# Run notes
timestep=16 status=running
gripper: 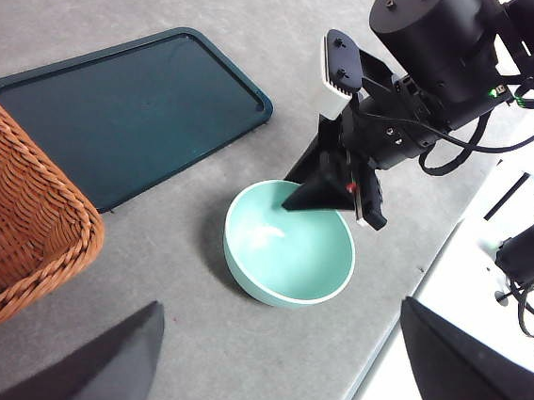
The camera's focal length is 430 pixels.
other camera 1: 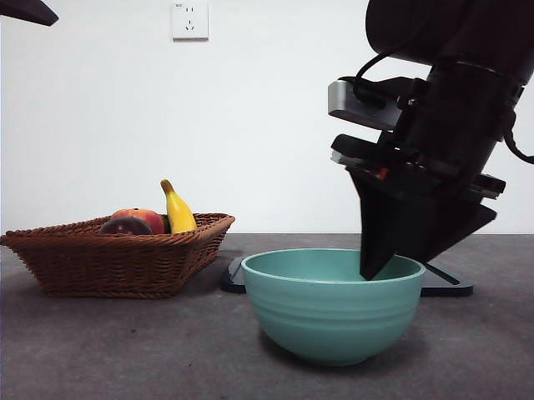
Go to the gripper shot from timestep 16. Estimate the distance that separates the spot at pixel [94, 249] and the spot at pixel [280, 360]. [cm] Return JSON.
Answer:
{"result_cm": 17.8}
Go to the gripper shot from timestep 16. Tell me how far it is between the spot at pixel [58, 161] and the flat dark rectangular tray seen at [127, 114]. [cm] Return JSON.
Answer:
{"result_cm": 8.9}
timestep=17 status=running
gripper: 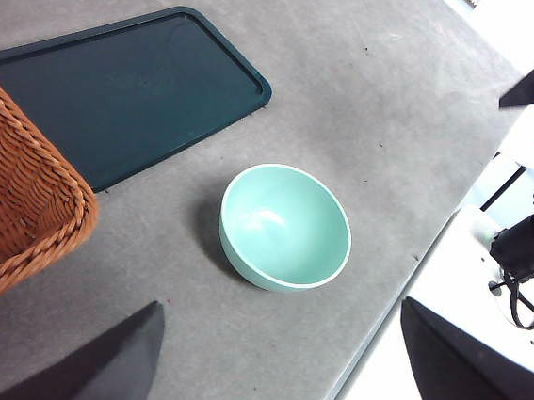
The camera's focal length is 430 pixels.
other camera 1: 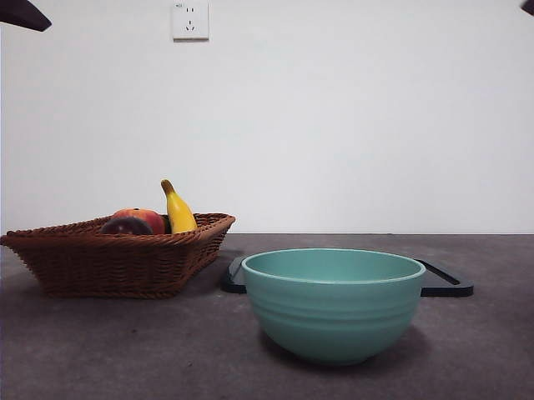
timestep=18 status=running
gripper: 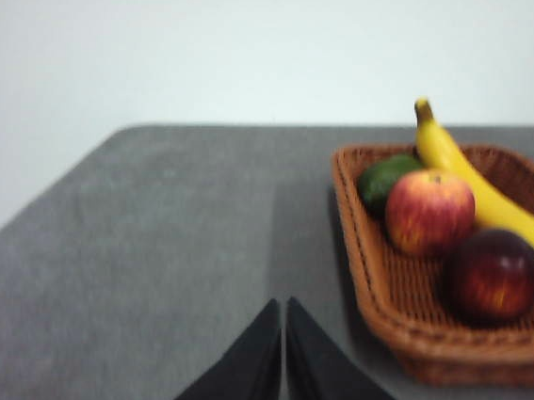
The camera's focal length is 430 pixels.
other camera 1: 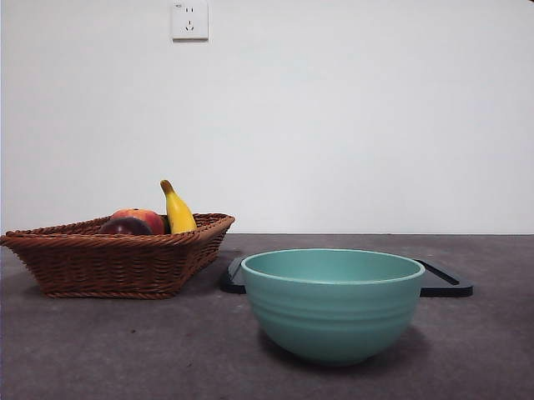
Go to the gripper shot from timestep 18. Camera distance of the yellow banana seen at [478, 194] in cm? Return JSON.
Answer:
{"result_cm": 37.3}
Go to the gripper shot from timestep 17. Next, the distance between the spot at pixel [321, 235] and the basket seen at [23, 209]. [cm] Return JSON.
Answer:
{"result_cm": 24.9}
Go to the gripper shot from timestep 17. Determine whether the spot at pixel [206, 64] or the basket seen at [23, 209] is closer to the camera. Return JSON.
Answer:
{"result": "basket seen at [23, 209]"}
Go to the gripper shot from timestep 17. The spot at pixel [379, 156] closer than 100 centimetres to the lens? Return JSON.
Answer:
{"result": true}
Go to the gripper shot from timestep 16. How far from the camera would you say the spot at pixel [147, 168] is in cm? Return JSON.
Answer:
{"result_cm": 41.7}
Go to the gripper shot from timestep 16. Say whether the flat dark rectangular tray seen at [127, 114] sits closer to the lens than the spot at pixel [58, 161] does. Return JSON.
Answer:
{"result": false}
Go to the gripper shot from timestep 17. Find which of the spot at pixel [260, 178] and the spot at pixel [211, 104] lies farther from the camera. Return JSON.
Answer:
{"result": "spot at pixel [211, 104]"}
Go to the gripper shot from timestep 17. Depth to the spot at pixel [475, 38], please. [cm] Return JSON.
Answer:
{"result_cm": 86.8}
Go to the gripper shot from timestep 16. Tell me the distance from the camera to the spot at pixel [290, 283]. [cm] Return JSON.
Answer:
{"result_cm": 39.8}
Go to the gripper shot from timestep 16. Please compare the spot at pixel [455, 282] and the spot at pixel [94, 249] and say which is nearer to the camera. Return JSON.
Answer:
{"result": "spot at pixel [94, 249]"}
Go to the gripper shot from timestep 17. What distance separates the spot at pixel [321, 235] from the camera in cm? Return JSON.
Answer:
{"result_cm": 41.0}
